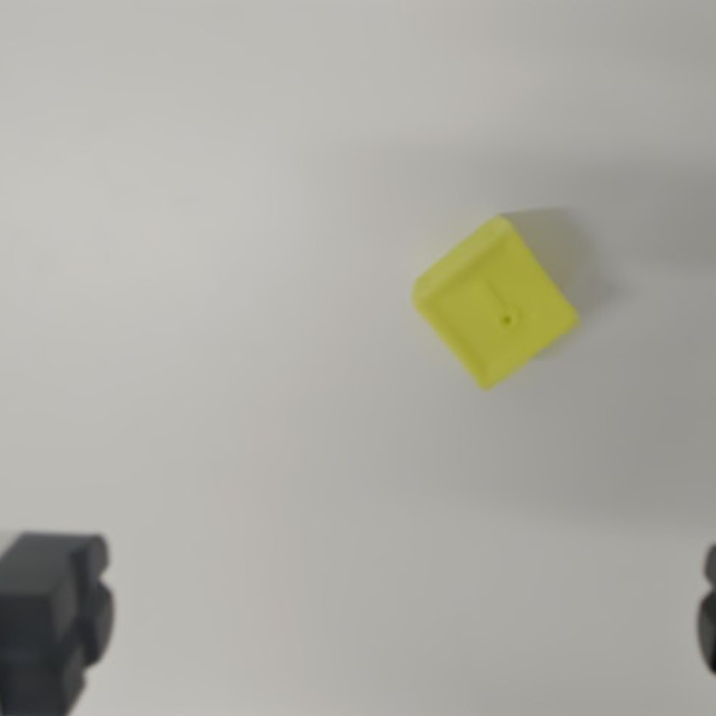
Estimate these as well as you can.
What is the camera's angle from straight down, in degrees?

15

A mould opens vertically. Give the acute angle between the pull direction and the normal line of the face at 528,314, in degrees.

11

